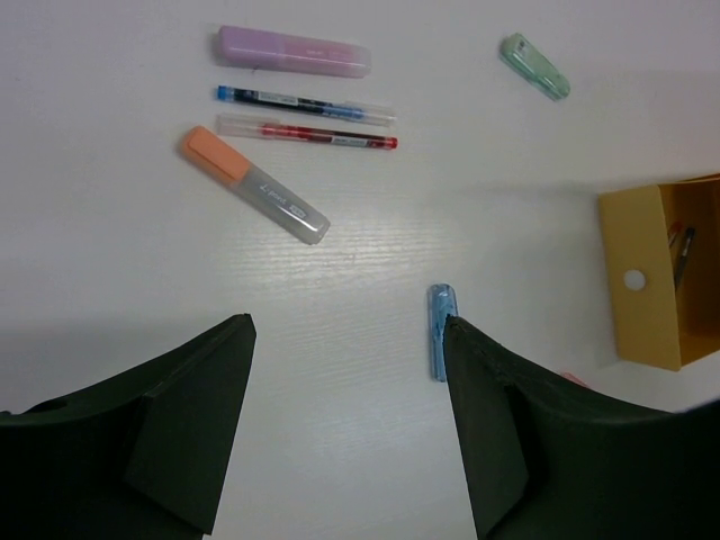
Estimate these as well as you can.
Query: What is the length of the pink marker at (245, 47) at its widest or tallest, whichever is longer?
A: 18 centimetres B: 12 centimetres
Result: B: 12 centimetres
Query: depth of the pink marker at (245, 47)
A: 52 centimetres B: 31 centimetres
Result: B: 31 centimetres
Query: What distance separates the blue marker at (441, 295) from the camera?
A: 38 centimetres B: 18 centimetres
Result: A: 38 centimetres
